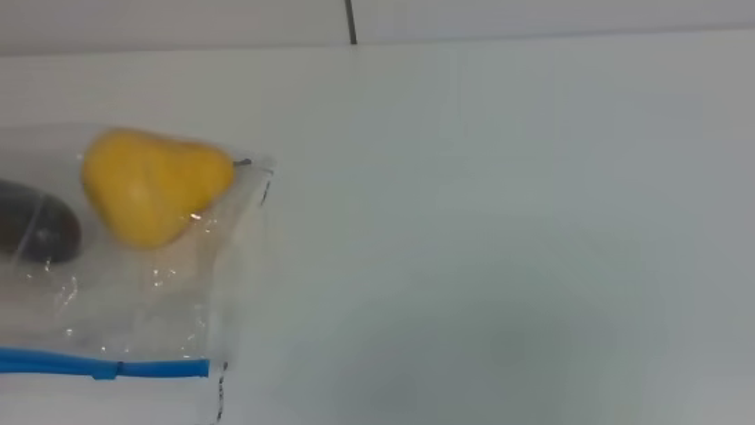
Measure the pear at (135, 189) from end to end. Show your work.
Real span ≈ 6.9 cm
Edges: (103, 220), (185, 141)
Span in pixels = √((185 − 103)² + (220 − 141)²) = 114 px
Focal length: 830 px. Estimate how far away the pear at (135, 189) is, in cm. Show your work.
Depth = focal length × real span / span in pixels = 830 × 6.9 / 114 = 50.2 cm
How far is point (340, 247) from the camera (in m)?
0.530
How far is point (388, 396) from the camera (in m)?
0.451
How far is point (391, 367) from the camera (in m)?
0.464
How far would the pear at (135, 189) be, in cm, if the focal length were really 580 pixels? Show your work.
Depth = focal length × real span / span in pixels = 580 × 6.9 / 114 = 35.1 cm
